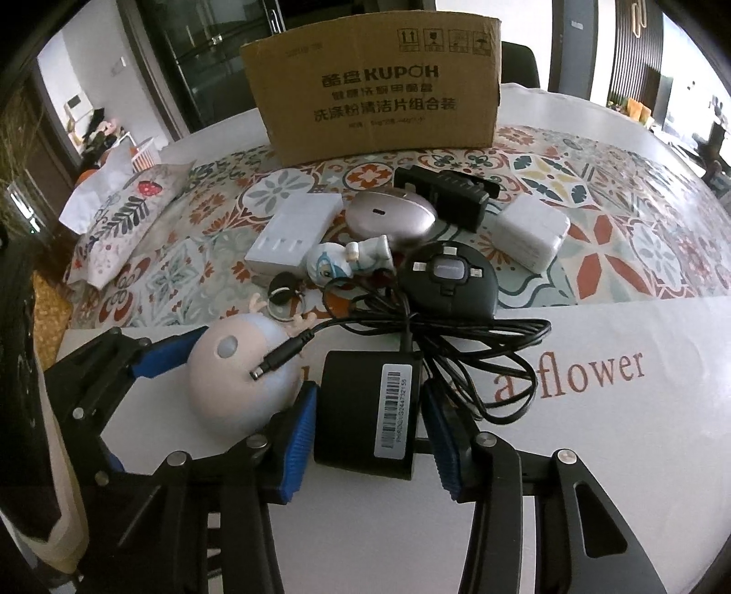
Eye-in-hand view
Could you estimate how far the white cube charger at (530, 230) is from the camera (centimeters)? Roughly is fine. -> 14 cm
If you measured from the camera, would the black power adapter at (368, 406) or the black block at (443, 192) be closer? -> the black power adapter
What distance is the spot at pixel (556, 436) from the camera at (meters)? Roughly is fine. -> 0.11 m
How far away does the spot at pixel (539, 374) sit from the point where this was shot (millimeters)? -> 130 mm
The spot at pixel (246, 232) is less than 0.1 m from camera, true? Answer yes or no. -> no
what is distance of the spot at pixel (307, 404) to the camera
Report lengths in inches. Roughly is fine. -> 4 in
